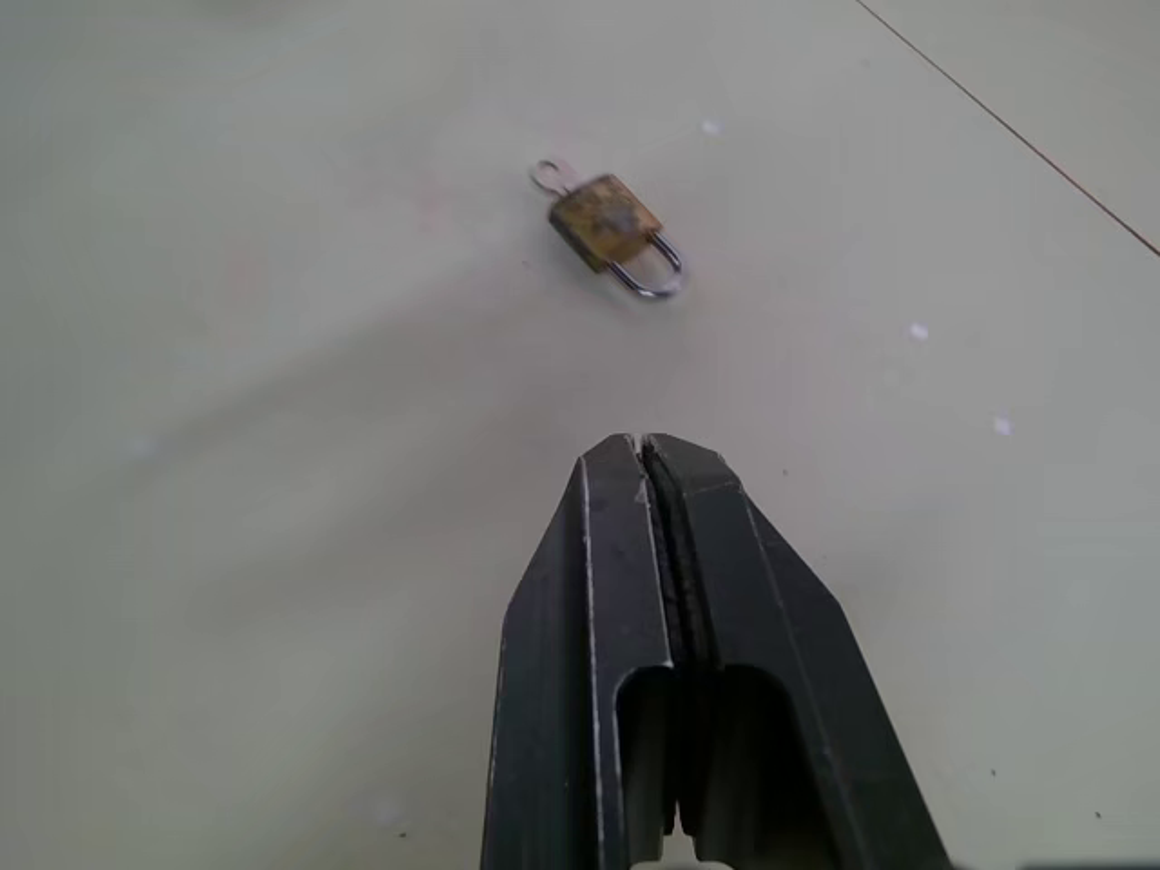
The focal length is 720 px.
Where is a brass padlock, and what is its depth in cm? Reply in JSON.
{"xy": [599, 216], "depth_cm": 19.7}
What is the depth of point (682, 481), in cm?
7.6
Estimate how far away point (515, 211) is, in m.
0.197
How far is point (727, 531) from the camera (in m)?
0.071
